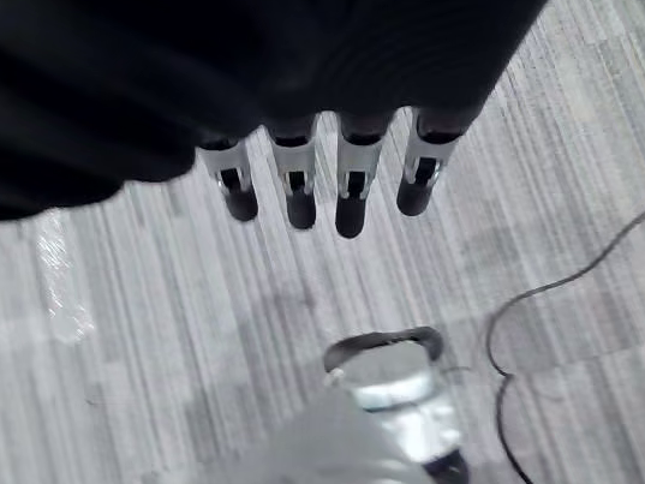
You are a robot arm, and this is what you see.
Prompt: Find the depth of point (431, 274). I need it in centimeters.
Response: Estimated at 58.6 centimeters.

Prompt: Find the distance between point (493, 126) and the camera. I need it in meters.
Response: About 0.607 meters from the camera.

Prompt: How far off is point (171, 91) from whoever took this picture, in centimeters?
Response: Maybe 8.7 centimeters.

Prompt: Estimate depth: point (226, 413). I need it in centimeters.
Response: Close to 58.1 centimeters.

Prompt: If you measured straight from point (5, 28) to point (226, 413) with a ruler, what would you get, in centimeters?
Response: Roughly 61.1 centimeters in a straight line.

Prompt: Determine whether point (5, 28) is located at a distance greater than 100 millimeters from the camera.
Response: No.

